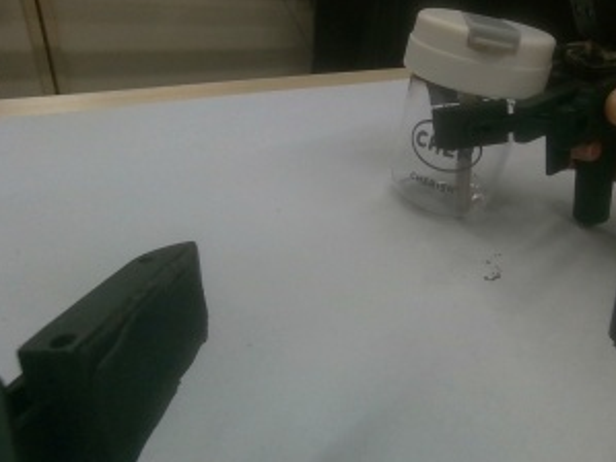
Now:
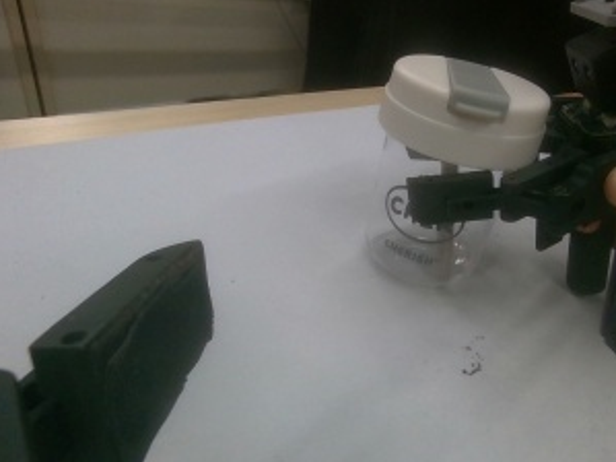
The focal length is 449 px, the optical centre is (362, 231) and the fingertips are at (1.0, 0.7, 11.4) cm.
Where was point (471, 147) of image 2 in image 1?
[487, 77]
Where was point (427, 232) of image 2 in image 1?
[449, 161]
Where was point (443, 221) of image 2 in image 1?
[464, 146]
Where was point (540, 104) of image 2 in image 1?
[547, 41]
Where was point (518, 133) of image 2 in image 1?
[528, 65]
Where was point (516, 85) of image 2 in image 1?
[525, 28]
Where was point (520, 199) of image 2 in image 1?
[531, 119]
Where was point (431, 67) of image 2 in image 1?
[450, 13]
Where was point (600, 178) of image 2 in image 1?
[601, 99]
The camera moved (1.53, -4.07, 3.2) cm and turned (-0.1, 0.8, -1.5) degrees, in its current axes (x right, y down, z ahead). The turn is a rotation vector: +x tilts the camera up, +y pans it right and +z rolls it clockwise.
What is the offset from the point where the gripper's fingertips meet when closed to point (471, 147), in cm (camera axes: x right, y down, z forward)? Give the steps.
Same point in image 1: (487, 77)
Lens distortion: small
Corrected for the turn = (487, 77) rotated by (0.1, -0.8, 1.5) degrees = (484, 80)
Parallax in y = 80 - 147 = -67 px
Pixels from centre = 80 - 231 = -151 px
Depth = (focal length * move down - pixels from centre * move ahead) / parallax = (449 * (-4.07) - (-151) * 3.2) / (-67) = (-1827.43 - (-483.2)) / (-67) = -1344.23 / (-67) = 20.1 cm
Right of the camera = (x - centre x) * depth / focal length = (471 - 362) * 20.1 / 449 = 4.9 cm
Down from the camera = (y - centre y) * depth / focal length = (147 - 231) * 20.1 / 449 = -3.8 cm
Offset = (right, down, depth) - fingertips = (4.9, -3.8, 20.1) - (1.0, 0.7, 11.4) = (3.9, -4.5, 8.7) cm
Would closing now pinch that exact spot? no
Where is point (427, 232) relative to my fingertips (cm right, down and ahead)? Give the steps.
Same point in image 1: (449, 161)
Lens distortion: small
Corrected for the turn = (449, 161) rotated by (0.1, -0.8, 1.5) degrees = (444, 163)
Parallax in y = 163 - 232 = -69 px
Pixels from centre = 163 - 231 = -68 px
Depth = (focal length * move down - pixels from centre * move ahead) / parallax = (449 * (-4.07) - (-68) * 3.2) / (-69) = (-1827.43 - (-217.6)) / (-69) = -1609.83 / (-69) = 23.3 cm
Right of the camera = (x - centre x) * depth / focal length = (427 - 362) * 23.3 / 449 = 3.4 cm
Down from the camera = (y - centre y) * depth / focal length = (232 - 231) * 23.3 / 449 = 0.1 cm
Offset = (right, down, depth) - fingertips = (3.4, 0.1, 23.3) - (1.0, 0.7, 11.4) = (2.4, -0.6, 11.9) cm
Would closing now pinch that exact spot? no
